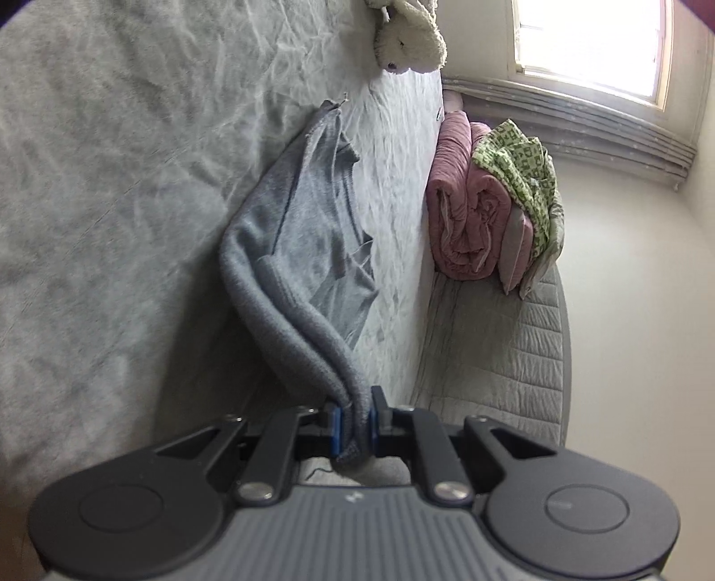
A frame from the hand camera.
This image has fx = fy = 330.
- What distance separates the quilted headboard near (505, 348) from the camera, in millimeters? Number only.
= 1237
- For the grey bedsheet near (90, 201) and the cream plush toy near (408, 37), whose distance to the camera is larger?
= cream plush toy
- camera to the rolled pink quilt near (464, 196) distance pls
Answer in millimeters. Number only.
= 1073
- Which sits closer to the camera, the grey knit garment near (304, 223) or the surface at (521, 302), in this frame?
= grey knit garment near (304, 223)
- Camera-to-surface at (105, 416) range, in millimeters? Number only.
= 131
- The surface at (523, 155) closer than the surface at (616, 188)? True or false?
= true
